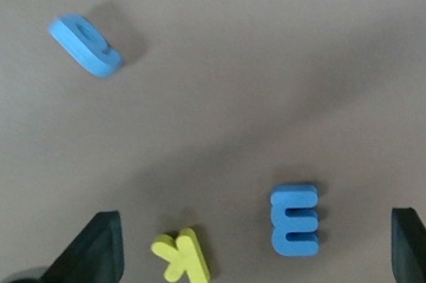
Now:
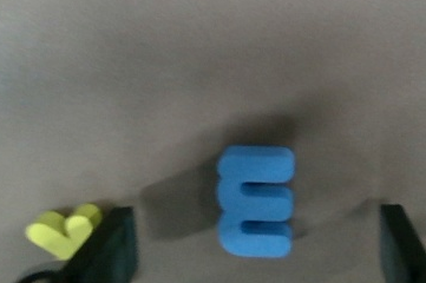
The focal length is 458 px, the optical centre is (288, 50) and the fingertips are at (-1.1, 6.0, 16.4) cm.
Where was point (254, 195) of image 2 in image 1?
[293, 216]
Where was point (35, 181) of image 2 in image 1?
[154, 215]
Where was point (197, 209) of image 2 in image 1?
[258, 227]
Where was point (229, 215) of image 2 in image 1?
[278, 229]
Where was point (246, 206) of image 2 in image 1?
[288, 224]
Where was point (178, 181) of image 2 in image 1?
[245, 209]
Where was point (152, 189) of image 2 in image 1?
[228, 215]
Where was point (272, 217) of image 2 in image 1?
[305, 229]
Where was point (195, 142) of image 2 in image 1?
[255, 185]
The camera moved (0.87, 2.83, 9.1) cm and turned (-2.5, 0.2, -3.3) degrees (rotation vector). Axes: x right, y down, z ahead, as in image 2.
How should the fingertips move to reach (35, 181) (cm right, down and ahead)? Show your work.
Same point in image 1: (154, 215)
Lens distortion: small
With the camera's turn undone = (154, 215) rotated by (2.5, -0.2, 3.3) degrees = (146, 185)
Shift in x = 146 - 35 = 111 px
Pixels from centre = 146 - 288 = -142 px
Depth = (focal length × move right - pixels from centre × move ahead) / shift = (458 × 0.87 - (-142) × 9.1) / 111 = (398.46 - (-1292.2)) / 111 = 1690.66 / 111 = 15.2 cm
Right of the camera = (x - centre x) × depth / focal length = (35 - 288) × 15.2 / 458 = -8.4 cm
Down from the camera = (y - centre y) × depth / focal length = (181 - 50) × 15.2 / 458 = 4.3 cm
From the fingertips = (right, down, depth) - fingertips = (-8.4, 4.3, 15.2) - (-1.1, 6.0, 16.4) = (-7.3, -1.7, -1.2) cm
Would closing now pinch that exact spot? no
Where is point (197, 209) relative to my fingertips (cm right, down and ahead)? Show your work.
Same point in image 1: (258, 227)
Lens distortion: small
With the camera's turn undone = (258, 227) rotated by (2.5, -0.2, 3.3) degrees = (247, 202)
Shift in x = 247 - 197 = 50 px
Pixels from centre = 247 - 288 = -41 px
Depth = (focal length × move right - pixels from centre × move ahead) / shift = (458 × 0.87 - (-41) × 9.1) / 50 = (398.46 - (-373.1)) / 50 = 771.56 / 50 = 15.4 cm
Right of the camera = (x - centre x) × depth / focal length = (197 - 288) × 15.4 / 458 = -3.1 cm
Down from the camera = (y - centre y) × depth / focal length = (209 - 50) × 15.4 / 458 = 5.3 cm
From the fingertips = (right, down, depth) - fingertips = (-3.1, 5.3, 15.4) - (-1.1, 6.0, 16.4) = (-2.0, -0.7, -1.0) cm
Would closing now pinch that exact spot? yes
